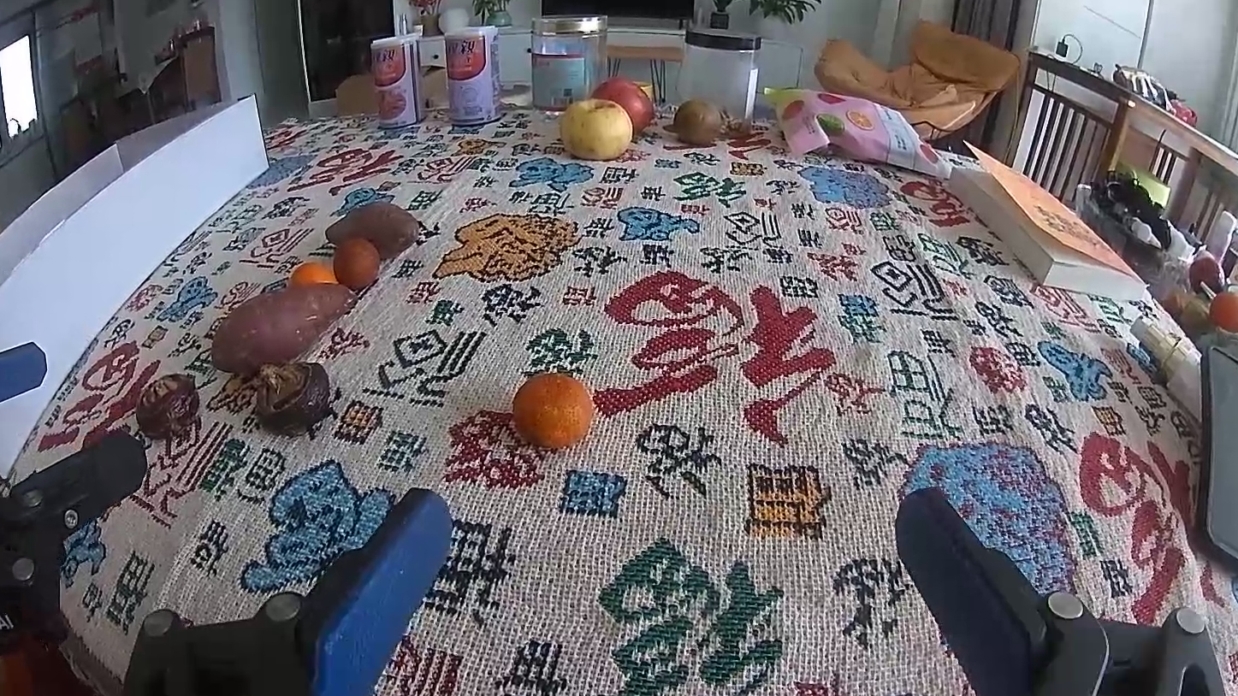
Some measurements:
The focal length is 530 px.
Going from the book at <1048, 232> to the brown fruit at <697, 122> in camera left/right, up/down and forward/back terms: 28.2 cm left, 13.2 cm up and 15.7 cm forward.
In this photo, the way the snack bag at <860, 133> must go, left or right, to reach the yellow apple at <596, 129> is left.
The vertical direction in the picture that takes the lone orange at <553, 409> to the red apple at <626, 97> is up.
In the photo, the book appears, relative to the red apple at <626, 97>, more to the right.
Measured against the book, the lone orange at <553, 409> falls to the left in the image.
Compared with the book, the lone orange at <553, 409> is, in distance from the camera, closer.
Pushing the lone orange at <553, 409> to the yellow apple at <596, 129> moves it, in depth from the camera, farther
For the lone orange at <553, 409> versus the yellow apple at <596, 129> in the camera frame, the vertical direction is down.
